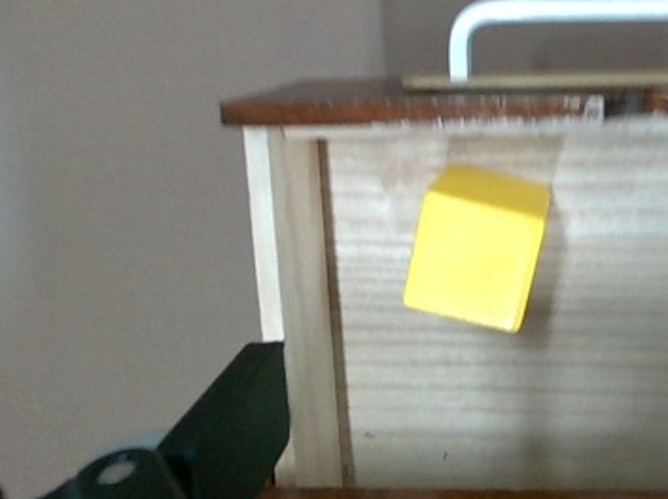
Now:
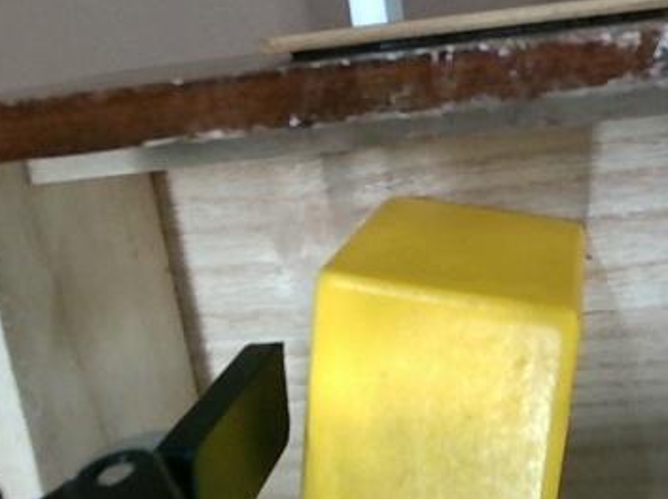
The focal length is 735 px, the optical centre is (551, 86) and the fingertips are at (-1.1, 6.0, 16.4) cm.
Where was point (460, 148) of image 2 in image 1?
[490, 141]
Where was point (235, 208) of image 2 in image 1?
[361, 161]
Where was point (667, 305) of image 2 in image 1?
[590, 235]
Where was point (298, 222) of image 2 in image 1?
[395, 171]
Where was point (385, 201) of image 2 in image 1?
[446, 164]
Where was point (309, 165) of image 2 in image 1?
[405, 141]
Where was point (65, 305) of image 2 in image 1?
[289, 200]
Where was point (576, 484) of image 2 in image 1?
[533, 331]
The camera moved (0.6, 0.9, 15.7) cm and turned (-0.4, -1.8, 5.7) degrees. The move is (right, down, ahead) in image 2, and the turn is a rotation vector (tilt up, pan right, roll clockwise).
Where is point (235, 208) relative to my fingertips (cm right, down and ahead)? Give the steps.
In image 1: (361, 161)
Lens distortion: small
Corrected for the turn = (361, 161) rotated by (0.4, 1.8, -5.7) degrees = (394, 172)
Shift in x = 394 - 235 = 159 px
Pixels from centre = 394 - 551 = -157 px
Depth = (focal length × move right - pixels from centre × move ahead) / shift = (735 × 0.6 - (-157) × 15.7) / 159 = (441 - (-2464.9)) / 159 = 2905.9 / 159 = 18.3 cm
Right of the camera = (x - centre x) × depth / focal length = (235 - 551) × 18.3 / 735 = -7.9 cm
Down from the camera = (y - centre y) × depth / focal length = (208 - 86) × 18.3 / 735 = 3.0 cm
Offset = (right, down, depth) - fingertips = (-7.9, 3.0, 18.3) - (-1.1, 6.0, 16.4) = (-6.8, -3.0, 1.9) cm
Between the fingers? no
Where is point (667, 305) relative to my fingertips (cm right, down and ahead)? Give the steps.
In image 1: (590, 235)
Lens distortion: small
Corrected for the turn = (590, 235) rotated by (0.4, 1.8, -5.7) degrees = (627, 224)
Shift in y = 224 - 305 = -81 px
Pixels from centre = 224 - 86 = 138 px
Depth = (focal length × move down - pixels from centre × move ahead) / shift = (735 × 0.9 - 138 × 15.7) / (-81) = (661.5 - 2166.6) / (-81) = -1505.1 / (-81) = 18.6 cm
Right of the camera = (x - centre x) × depth / focal length = (667 - 551) × 18.6 / 735 = 2.9 cm
Down from the camera = (y - centre y) × depth / focal length = (305 - 86) × 18.6 / 735 = 5.5 cm
Offset = (right, down, depth) - fingertips = (2.9, 5.5, 18.6) - (-1.1, 6.0, 16.4) = (4.0, -0.5, 2.2) cm
Between the fingers? no
